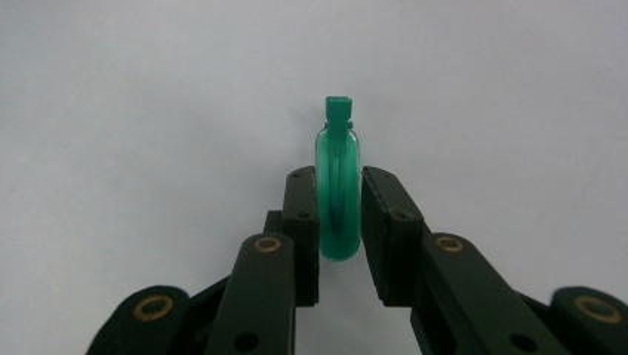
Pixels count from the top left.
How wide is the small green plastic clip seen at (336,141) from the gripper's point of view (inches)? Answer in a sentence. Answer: The small green plastic clip seen at (336,141) is roughly 0.5 inches across.
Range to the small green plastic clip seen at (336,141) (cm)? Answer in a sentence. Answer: From where the picture was taken, the small green plastic clip seen at (336,141) is about 9.5 centimetres away.
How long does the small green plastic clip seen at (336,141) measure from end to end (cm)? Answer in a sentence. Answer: Lengthwise, the small green plastic clip seen at (336,141) comes in at around 4.7 centimetres.
